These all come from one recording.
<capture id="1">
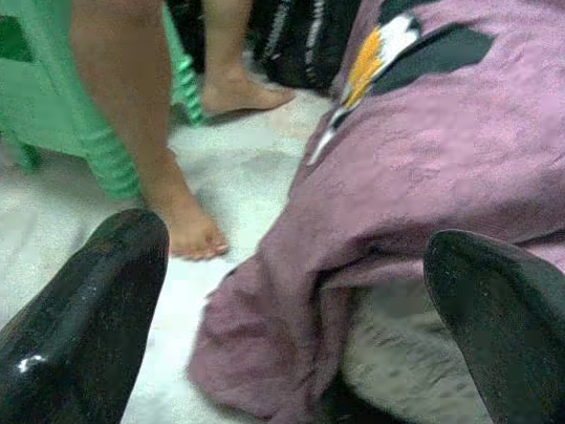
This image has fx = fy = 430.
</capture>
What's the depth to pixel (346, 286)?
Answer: 10.0 in
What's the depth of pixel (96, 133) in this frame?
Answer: 30.3 in
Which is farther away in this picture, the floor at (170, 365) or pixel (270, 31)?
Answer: pixel (270, 31)
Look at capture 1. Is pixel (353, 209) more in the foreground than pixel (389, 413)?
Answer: yes
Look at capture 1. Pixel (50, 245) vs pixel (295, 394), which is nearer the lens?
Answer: pixel (295, 394)
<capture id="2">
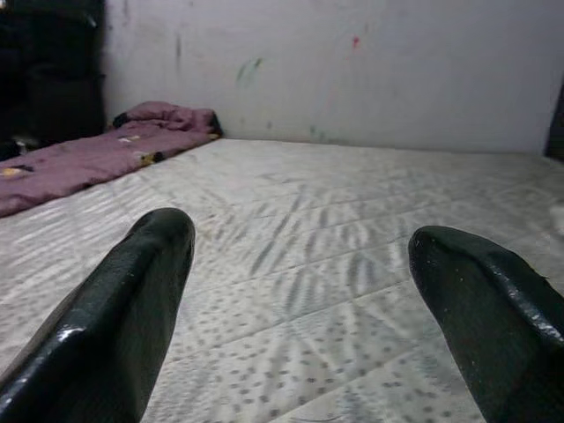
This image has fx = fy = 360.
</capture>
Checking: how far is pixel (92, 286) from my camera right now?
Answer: 2.5 in
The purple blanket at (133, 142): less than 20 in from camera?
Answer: no
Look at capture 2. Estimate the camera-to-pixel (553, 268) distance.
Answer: 21.3 in
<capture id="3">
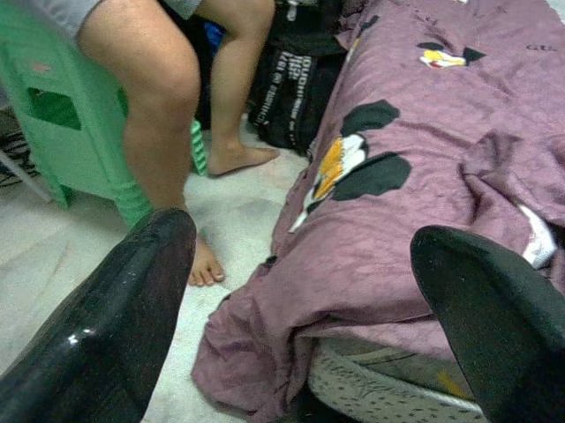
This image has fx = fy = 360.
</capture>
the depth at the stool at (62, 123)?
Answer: 32.5 in
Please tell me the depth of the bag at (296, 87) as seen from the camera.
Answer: 43.1 in
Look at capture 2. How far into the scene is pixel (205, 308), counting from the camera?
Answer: 16.9 in
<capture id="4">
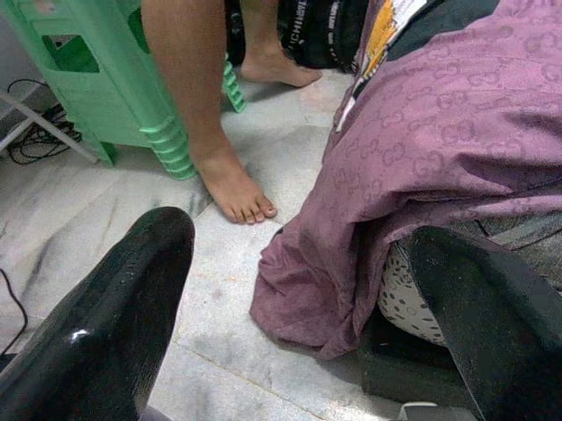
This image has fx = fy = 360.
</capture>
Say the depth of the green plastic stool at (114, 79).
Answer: 27.5 in
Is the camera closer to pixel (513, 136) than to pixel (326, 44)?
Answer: yes
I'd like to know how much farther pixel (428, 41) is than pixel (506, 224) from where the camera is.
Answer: 2.4 in
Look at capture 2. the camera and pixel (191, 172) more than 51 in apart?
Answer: no
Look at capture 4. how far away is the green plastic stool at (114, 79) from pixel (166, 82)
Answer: 7.5 in
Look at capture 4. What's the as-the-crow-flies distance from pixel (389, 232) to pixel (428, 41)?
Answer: 5.5 in
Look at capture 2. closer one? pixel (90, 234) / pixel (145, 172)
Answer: pixel (90, 234)
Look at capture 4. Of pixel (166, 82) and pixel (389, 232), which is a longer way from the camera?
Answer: pixel (166, 82)
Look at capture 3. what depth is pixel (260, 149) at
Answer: 44.2 in
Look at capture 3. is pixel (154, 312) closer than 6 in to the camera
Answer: yes
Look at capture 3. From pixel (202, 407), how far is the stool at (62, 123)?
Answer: 27.6 in
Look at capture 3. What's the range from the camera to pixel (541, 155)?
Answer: 13.4 in
